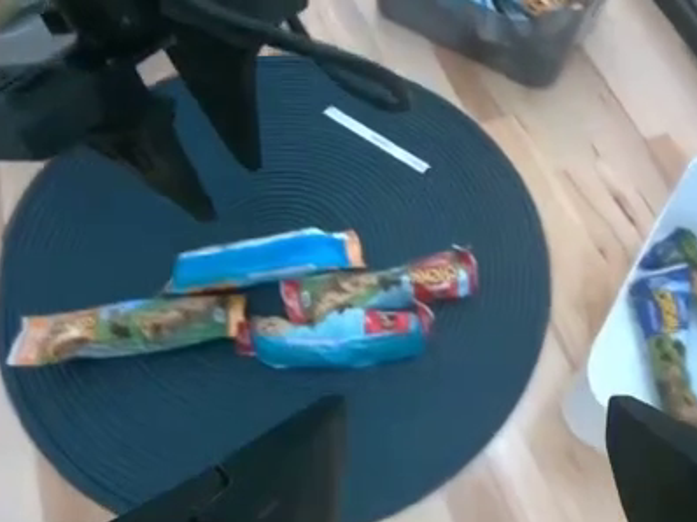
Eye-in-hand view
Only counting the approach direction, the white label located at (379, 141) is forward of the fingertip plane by 14.7 in.
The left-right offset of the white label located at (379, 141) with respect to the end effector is 1.8 in left.
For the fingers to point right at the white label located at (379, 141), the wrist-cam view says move up.
